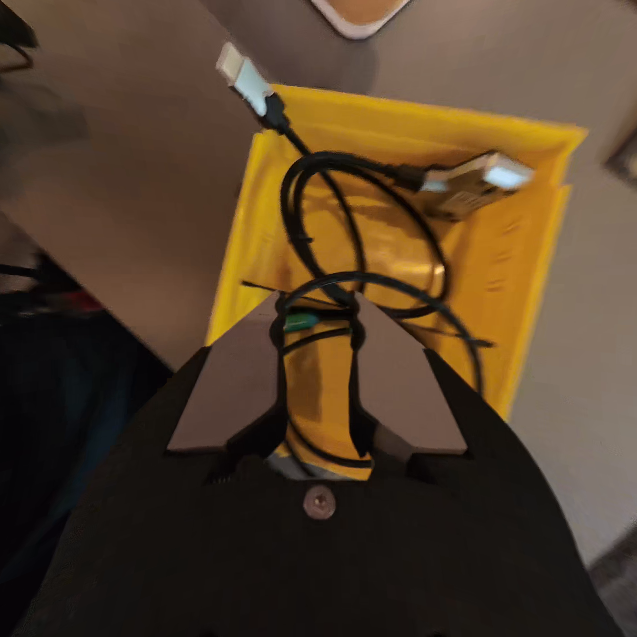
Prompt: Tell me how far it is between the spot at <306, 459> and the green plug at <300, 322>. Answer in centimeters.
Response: Approximately 13.1 centimetres.

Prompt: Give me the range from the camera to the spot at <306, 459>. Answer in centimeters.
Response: Approximately 25.5 centimetres.

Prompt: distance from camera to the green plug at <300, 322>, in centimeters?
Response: Approximately 26.6 centimetres.

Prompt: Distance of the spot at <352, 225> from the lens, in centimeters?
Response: Approximately 27.4 centimetres.

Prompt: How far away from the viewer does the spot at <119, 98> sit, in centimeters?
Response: Approximately 32.0 centimetres.

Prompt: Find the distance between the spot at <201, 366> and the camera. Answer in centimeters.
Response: Approximately 8.5 centimetres.

